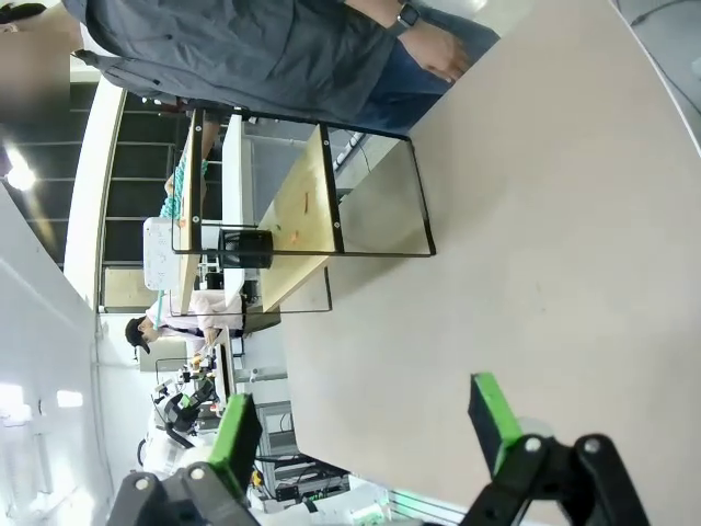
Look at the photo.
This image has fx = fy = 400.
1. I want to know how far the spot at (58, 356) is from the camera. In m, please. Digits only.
3.386
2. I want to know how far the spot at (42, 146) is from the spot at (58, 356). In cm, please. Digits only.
309.2
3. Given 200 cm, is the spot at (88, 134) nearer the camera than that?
no
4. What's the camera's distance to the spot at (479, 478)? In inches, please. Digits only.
18.6
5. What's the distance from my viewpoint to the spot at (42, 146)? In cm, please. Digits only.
419.3
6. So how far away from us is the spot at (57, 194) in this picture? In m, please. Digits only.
4.289
